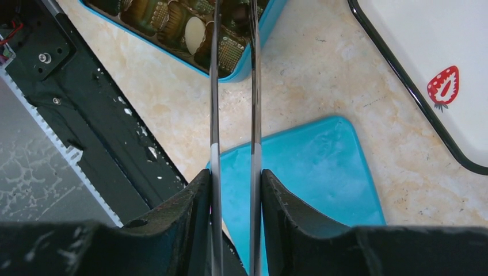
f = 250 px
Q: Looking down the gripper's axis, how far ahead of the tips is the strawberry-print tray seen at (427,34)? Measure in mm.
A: About 156 millimetres.
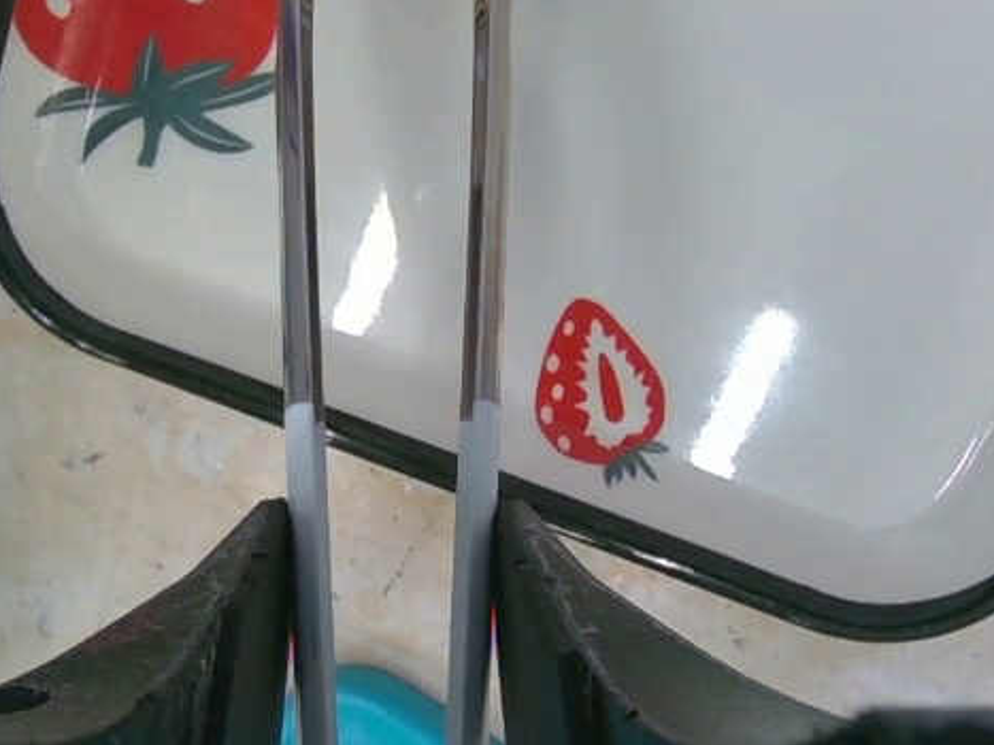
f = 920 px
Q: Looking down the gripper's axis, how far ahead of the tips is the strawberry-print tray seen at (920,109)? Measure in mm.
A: About 94 millimetres.
